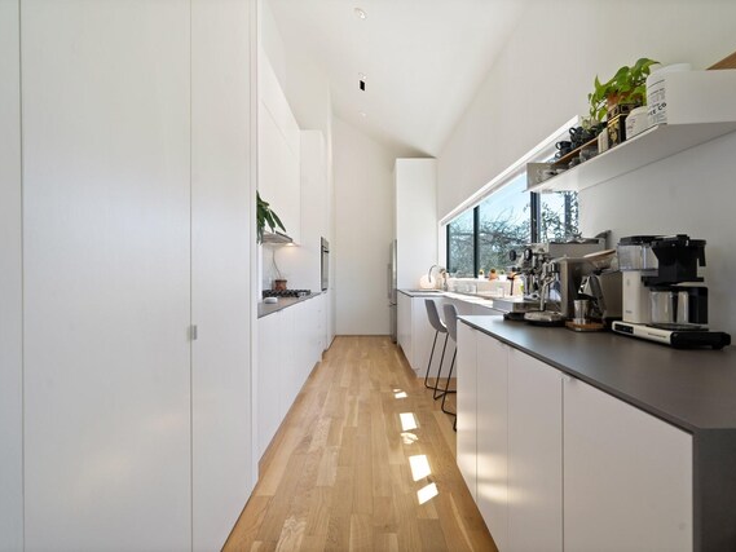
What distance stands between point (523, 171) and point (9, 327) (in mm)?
3485

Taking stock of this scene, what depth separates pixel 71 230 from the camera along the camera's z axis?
77 cm

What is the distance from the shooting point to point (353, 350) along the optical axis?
607 cm

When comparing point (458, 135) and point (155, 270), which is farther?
point (458, 135)

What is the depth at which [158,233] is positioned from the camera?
110cm

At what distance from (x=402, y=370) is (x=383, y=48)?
361cm

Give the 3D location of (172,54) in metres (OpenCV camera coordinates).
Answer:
(-0.58, -0.66, 1.20)

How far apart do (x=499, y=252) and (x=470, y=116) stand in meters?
1.55

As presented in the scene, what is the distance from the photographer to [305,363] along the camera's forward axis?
13.2 ft

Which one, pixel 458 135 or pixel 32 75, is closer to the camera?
pixel 32 75

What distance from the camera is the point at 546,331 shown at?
162cm

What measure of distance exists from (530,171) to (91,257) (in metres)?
1.99

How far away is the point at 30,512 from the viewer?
0.66 m

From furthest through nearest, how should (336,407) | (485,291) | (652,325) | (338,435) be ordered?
(485,291) > (336,407) > (338,435) > (652,325)

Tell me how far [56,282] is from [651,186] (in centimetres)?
193

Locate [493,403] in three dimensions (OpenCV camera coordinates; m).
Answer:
(0.49, 0.50, 1.56)

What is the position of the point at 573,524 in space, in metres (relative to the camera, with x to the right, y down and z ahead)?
(0.48, 0.58, 0.93)

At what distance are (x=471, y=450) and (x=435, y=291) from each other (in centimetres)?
387

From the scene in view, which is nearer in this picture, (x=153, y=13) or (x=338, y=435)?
(x=153, y=13)

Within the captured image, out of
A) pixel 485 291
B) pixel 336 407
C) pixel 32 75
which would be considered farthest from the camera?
pixel 485 291

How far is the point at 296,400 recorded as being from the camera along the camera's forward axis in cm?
360

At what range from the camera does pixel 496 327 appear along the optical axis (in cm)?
172

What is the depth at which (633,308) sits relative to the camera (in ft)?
4.66
